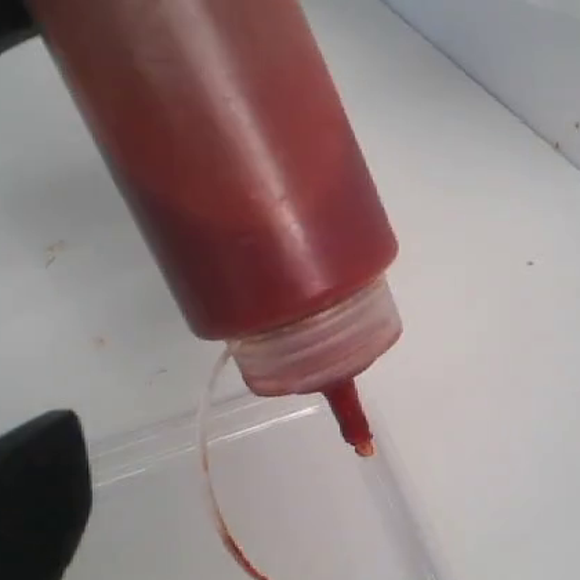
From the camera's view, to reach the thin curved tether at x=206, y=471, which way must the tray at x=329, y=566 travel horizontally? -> Left
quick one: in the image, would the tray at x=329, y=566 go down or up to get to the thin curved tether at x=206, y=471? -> Up
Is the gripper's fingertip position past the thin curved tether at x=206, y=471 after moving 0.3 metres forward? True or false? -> True
